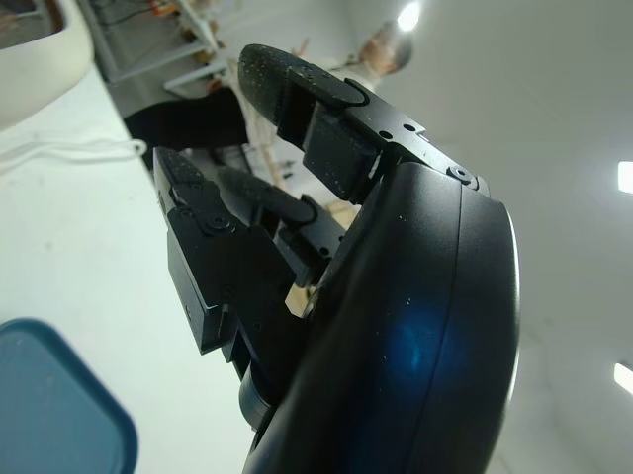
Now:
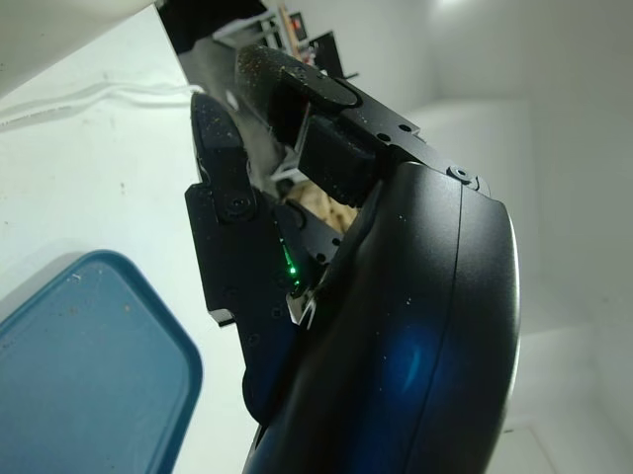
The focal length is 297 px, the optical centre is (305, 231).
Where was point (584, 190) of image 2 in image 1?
[509, 220]
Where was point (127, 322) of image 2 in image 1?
[49, 396]
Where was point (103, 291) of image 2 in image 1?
[22, 364]
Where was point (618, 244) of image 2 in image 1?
[545, 266]
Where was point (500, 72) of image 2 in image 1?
[428, 121]
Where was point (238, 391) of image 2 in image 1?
[183, 460]
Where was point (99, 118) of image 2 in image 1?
[26, 179]
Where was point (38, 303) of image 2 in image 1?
out of view
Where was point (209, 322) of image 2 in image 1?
[147, 385]
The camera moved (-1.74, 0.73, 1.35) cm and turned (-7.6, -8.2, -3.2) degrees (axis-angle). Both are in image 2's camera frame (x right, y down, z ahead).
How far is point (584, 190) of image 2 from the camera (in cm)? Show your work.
Match in image 1: (509, 220)
Lens distortion: small
Without the rotation = (509, 220) rotated by (7.6, 8.2, 3.2) degrees = (584, 191)
Disparity in y = 191 - 190 = 1 px, too small to triangulate
Depth ≈ 206.5 cm
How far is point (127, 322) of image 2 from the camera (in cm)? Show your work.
Match in image 1: (49, 396)
Lens distortion: too large to triangulate
Depth ≈ 23.2 cm
